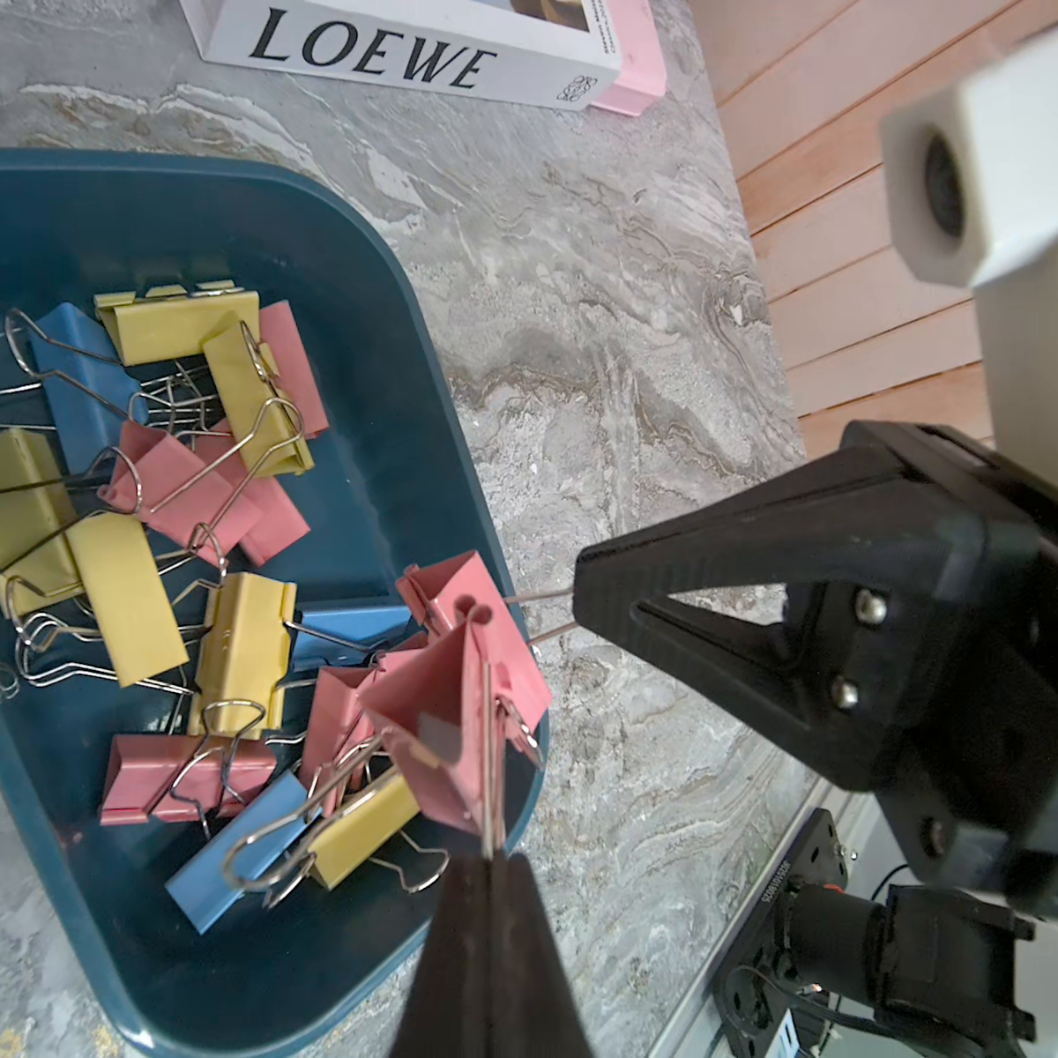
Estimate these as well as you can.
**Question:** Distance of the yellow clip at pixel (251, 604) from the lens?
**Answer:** Approximately 20.8 centimeters.

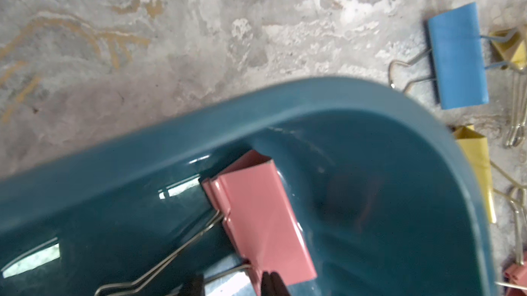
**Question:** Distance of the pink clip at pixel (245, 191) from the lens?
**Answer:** Approximately 9.2 centimeters.

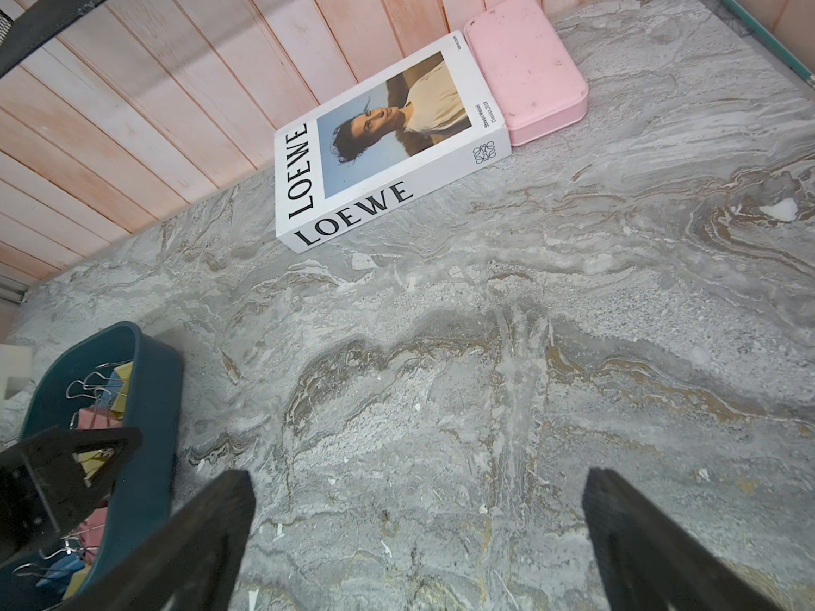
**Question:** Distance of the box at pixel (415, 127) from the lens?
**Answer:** Approximately 40.4 centimeters.

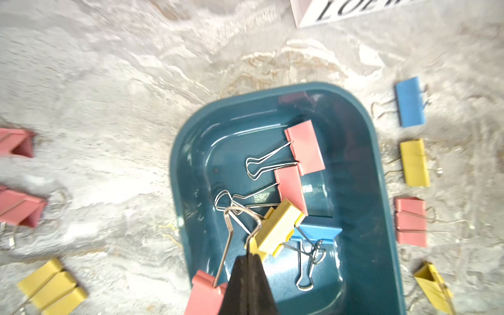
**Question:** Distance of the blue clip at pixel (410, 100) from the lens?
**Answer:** Approximately 20.0 centimeters.

